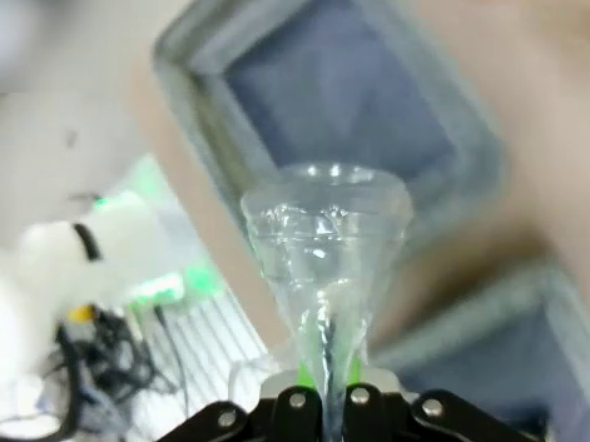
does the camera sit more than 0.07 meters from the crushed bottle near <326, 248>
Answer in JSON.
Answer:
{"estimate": true}
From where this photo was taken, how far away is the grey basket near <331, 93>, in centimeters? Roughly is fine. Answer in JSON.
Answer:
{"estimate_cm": 43}
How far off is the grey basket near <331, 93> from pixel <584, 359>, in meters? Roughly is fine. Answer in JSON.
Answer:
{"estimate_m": 0.35}
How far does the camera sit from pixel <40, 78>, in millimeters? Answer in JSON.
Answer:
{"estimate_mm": 1950}
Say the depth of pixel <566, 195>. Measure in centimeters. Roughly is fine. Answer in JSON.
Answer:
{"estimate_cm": 35}
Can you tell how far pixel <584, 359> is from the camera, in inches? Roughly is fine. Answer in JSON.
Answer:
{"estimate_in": 14}
